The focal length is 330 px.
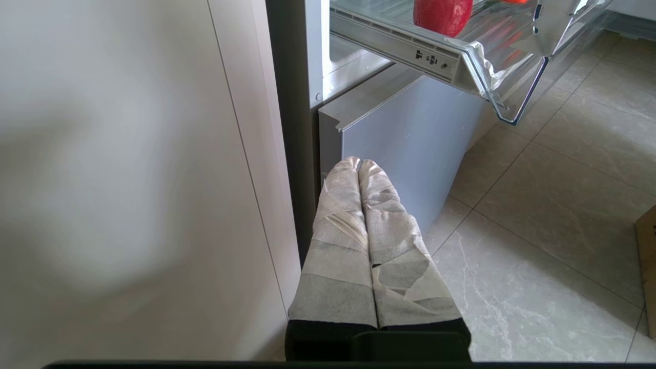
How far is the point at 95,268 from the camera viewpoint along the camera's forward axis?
0.367 metres

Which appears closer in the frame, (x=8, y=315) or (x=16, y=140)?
(x=16, y=140)

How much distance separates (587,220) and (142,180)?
1.571m

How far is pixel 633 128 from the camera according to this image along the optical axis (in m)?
1.712

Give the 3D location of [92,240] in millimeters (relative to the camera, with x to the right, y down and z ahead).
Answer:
(-249, 55, 346)

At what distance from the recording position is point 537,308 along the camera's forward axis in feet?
3.560

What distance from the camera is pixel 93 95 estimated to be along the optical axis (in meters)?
0.275

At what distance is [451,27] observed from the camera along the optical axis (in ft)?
1.470

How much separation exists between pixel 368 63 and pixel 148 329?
0.525m

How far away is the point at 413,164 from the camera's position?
727 millimetres

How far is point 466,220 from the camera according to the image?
4.392ft

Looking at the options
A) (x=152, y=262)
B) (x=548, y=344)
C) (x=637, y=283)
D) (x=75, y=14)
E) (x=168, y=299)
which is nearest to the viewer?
(x=75, y=14)

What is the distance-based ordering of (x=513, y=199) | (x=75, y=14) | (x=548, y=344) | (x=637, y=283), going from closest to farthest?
(x=75, y=14) → (x=548, y=344) → (x=637, y=283) → (x=513, y=199)

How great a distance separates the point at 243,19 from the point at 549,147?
173.8 centimetres

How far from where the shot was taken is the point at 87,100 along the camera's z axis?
27.4 centimetres

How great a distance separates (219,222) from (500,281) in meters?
1.046

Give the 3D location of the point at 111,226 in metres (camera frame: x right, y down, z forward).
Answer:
(-0.234, 0.042, 0.355)

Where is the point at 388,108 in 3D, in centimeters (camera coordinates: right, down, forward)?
(8.9, -11.8, 50.2)

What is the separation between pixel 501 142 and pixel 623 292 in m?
0.811

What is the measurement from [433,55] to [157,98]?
0.296 meters

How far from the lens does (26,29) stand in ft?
0.738

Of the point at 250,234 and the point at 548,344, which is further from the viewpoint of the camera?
the point at 548,344

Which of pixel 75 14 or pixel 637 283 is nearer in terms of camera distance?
pixel 75 14
